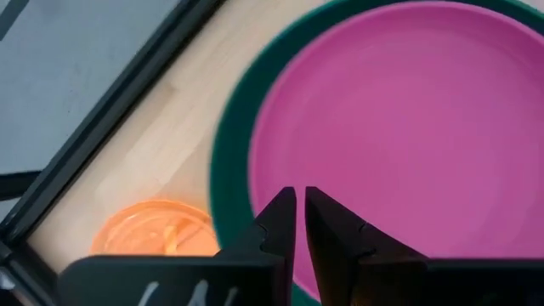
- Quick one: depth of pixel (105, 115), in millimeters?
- about 229 millimeters
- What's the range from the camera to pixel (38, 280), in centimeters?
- about 24.7 centimeters
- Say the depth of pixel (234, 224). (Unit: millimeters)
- about 193 millimeters
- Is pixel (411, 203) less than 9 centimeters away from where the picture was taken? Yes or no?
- no
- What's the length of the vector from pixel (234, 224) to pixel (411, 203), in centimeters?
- about 12.6 centimeters
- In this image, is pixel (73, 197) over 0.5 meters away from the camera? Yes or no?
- no
